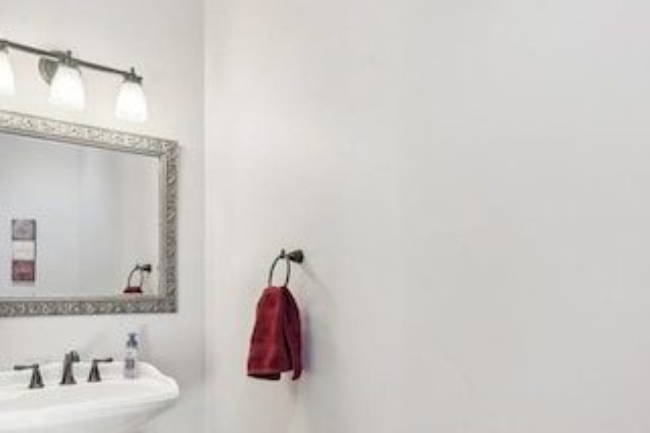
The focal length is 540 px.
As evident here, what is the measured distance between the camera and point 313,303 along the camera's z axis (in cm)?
179

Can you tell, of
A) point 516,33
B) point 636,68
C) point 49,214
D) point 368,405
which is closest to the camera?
point 636,68

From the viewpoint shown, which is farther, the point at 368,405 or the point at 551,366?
the point at 368,405

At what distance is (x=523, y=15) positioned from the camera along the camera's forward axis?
130 centimetres

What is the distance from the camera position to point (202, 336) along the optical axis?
2.36 metres

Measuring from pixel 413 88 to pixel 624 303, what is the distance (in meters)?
0.79

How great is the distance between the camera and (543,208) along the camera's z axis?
3.91 feet

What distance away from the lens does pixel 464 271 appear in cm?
133

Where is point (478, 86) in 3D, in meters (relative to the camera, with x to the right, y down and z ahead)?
(0.37, -0.30, 1.37)

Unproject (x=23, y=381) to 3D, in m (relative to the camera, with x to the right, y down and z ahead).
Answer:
(-1.10, 0.61, 1.90)

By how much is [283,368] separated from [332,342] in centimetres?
18

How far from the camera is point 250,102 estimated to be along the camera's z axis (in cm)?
219

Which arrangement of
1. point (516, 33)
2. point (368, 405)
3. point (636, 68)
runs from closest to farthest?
point (636, 68) → point (516, 33) → point (368, 405)

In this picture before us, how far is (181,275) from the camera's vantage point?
2.34 meters

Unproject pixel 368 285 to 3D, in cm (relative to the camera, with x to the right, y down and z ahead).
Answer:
(13, 21, 159)

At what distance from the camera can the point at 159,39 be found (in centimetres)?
243

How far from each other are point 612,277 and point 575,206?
0.55 ft

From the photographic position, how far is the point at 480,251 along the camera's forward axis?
1.30m

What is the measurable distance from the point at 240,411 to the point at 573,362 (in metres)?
1.42

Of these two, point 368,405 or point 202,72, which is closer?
point 368,405

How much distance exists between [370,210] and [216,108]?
110cm

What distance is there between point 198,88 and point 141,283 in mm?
901

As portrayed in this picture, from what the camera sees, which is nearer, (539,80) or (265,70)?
(539,80)
